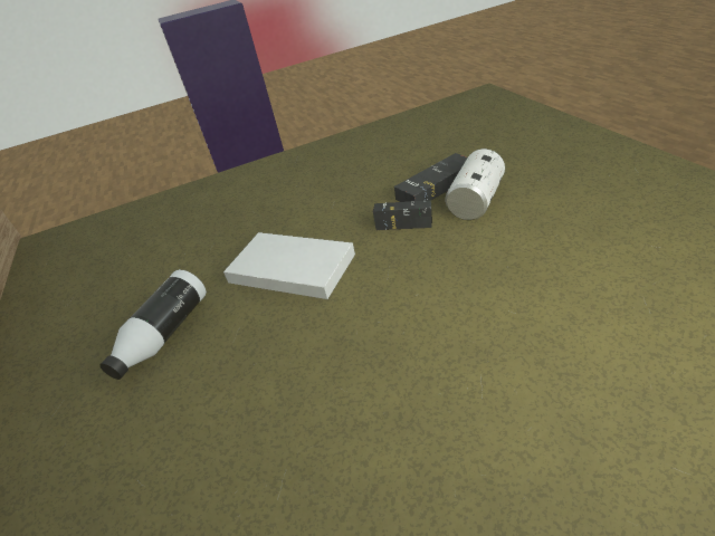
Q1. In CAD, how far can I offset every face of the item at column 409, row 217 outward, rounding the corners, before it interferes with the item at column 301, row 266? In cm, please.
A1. 7 centimeters

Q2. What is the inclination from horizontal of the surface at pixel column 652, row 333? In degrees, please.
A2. 0 deg

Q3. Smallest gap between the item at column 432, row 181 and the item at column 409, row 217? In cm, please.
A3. 3 centimeters

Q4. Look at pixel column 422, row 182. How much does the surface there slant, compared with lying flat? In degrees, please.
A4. 1 deg

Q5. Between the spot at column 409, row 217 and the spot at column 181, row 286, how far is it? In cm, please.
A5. 35 centimeters

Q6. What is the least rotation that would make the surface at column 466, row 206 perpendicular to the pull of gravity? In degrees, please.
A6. 90 deg

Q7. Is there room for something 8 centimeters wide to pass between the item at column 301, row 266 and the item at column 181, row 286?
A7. no

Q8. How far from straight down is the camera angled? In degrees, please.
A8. 52 deg

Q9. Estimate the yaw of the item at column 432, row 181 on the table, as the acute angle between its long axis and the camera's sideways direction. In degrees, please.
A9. 37 deg

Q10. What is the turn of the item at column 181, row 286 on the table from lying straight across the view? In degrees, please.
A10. 69 deg

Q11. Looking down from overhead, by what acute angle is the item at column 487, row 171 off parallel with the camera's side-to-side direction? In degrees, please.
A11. 64 deg

